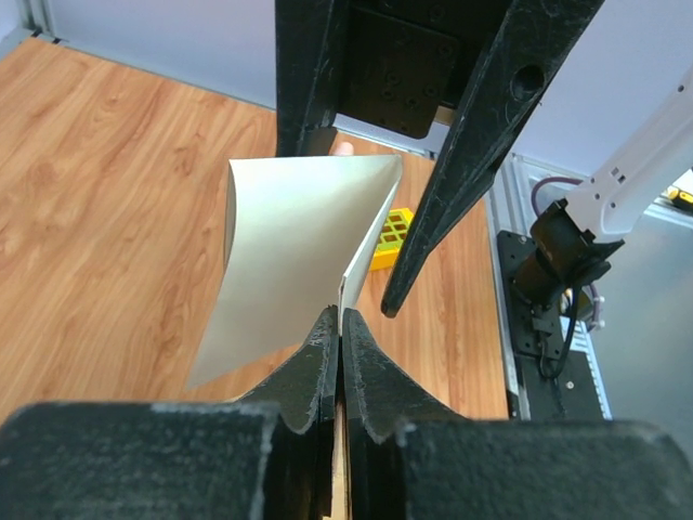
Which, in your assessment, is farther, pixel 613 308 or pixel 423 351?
pixel 613 308

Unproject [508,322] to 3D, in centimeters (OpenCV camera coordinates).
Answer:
(20.3, 7.8, 58.7)

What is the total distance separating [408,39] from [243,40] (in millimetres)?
655

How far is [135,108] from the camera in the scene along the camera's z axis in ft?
2.080

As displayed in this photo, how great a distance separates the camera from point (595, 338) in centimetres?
61.0

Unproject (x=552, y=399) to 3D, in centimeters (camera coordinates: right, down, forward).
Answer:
(23.6, 16.0, 53.3)

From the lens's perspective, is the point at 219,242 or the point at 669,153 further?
the point at 219,242

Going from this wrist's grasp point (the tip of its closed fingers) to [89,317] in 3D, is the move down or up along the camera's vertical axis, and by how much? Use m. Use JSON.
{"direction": "down", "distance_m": 0.037}

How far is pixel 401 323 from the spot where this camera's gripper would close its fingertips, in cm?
40.1

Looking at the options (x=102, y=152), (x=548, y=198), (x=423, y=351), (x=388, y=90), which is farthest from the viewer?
(x=548, y=198)

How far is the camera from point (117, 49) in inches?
29.67

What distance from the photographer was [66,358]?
41.5 centimetres

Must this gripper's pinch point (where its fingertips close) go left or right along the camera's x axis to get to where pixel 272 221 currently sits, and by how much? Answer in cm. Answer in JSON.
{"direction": "left", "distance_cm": 2.2}

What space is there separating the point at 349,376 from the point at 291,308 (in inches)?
3.13

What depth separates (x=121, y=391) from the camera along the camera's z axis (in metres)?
0.410

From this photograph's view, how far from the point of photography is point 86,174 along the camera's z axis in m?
0.544

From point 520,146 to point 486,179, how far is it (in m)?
0.744

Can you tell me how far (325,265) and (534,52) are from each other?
90 mm

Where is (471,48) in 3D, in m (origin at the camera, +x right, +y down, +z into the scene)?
(0.041, -0.069, 0.152)

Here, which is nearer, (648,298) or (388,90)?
(388,90)

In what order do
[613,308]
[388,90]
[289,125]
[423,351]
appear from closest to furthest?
[289,125] → [388,90] → [423,351] → [613,308]

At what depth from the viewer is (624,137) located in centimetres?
78.6

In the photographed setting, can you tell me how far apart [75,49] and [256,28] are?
11.44 inches

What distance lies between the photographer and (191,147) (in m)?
0.618

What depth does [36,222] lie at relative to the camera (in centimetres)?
48.7

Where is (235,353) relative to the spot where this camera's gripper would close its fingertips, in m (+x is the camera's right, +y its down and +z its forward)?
(-0.037, 0.014, 0.016)

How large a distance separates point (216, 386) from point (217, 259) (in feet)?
0.489
